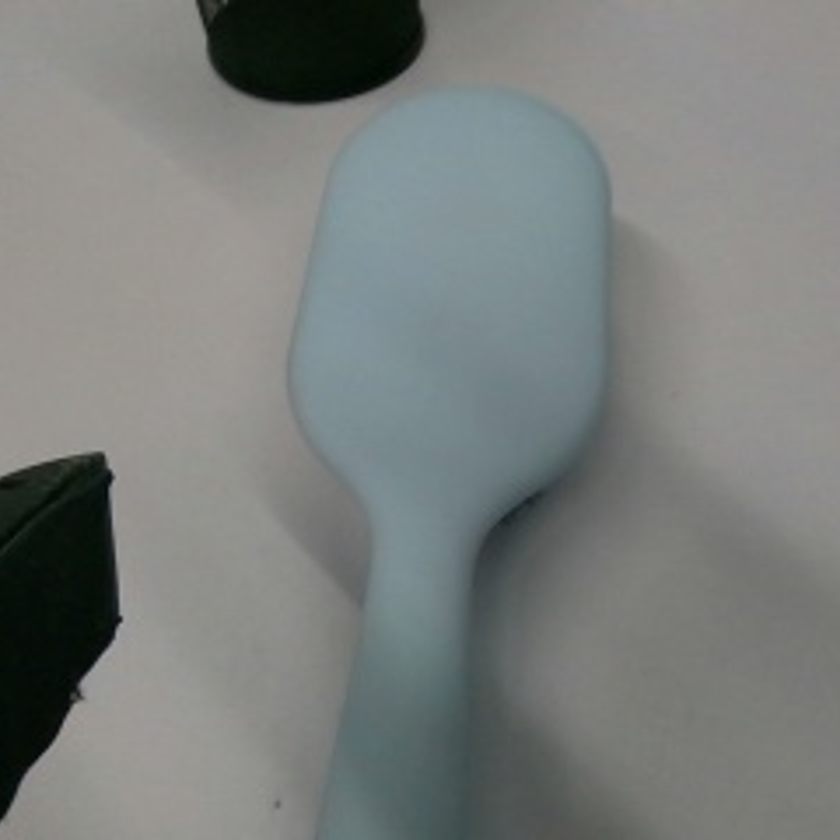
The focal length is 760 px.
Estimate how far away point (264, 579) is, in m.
0.179
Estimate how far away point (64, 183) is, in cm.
25.6
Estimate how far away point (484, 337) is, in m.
0.161
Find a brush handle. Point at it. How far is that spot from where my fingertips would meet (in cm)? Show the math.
Where the fingertips would meet: at (468, 464), depth ~ 11.2 cm
Brush handle: at (400, 761), depth ~ 13.5 cm
Ahead = object depth - fingertip depth = 13.5 - 11.2 = 2.3 cm
Right of the fingertips ~ -1.0 cm
Down from the fingertips ~ 5.4 cm
Straight-line distance = sqrt(ahead**2 + right**2 + down**2) = sqrt(2.3**2 + (-1.0)**2 + 5.4**2) = 6.0 cm
